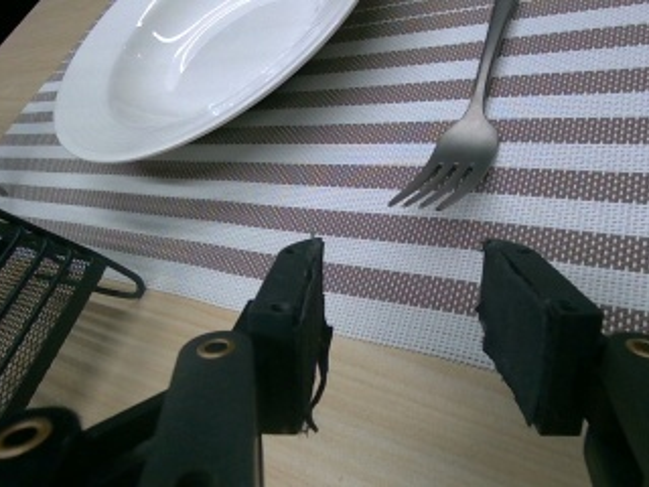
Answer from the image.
Prompt: Compare the depth of the fork near (467, 143) and the white plate near (187, 70). Which is farther?
Response: white plate

Prompt: How far off is the point at (104, 463) from whoever took this picture in cm? No need to be exact. Just the number.
Response: 6

Prompt: Which is closer to where the photo was taken from, the point at (175, 228) or the point at (349, 374)?
Response: point at (349, 374)

Prompt: Which of the point at (51, 272) and the point at (333, 301) is at the front, depth-wise?
Response: point at (333, 301)

